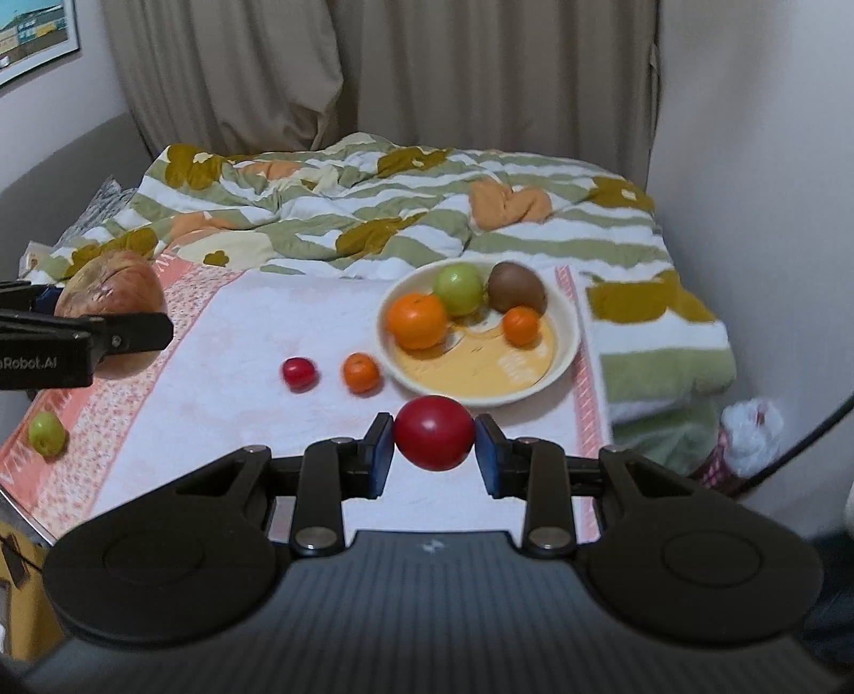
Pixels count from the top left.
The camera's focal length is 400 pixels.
[request] Is the cherry tomato near x=434, y=430 narrower than a width of 0.069 m?
[reply] Yes.
[request] Depth from the camera, the cherry tomato near x=434, y=430 as reference: is the small glossy red round fruit near x=298, y=369 farther or closer?
[reply] Farther.
[request] Seen in the photo, is the small glossy red round fruit near x=298, y=369 positioned left or right of the cherry tomato near x=434, y=430?
[reply] Left.
[request] The small glossy red round fruit near x=298, y=369 stays where it is. Does the cream oval bowl near x=561, y=314 need to be moved left or right to reach it?
[reply] Left.
[request] If the cream oval bowl near x=561, y=314 is the reference, is the cherry tomato near x=434, y=430 farther from the camera or closer?
[reply] Closer.
[request] From the cream oval bowl near x=561, y=314, which vertical direction in the image leads to the cherry tomato near x=434, y=430? Say up or down.
[reply] Down.
